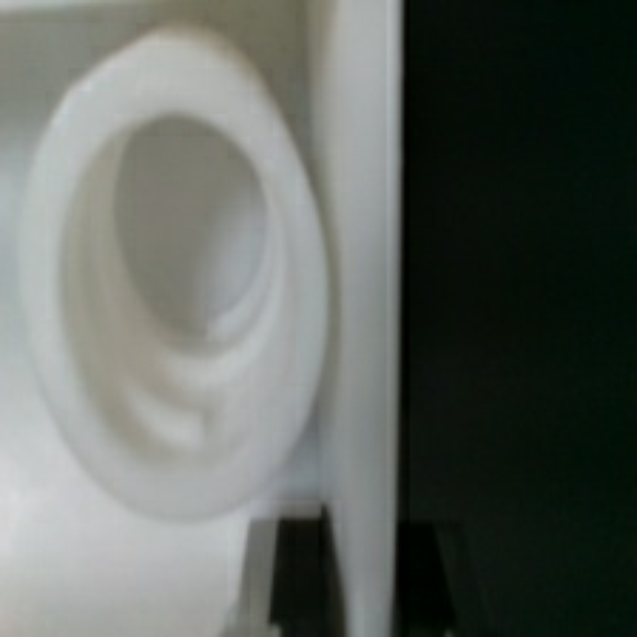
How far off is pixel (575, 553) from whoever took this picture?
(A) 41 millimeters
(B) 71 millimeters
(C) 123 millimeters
C
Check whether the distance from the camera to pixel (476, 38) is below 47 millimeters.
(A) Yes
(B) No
B
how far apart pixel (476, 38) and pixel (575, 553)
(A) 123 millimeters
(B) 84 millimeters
B
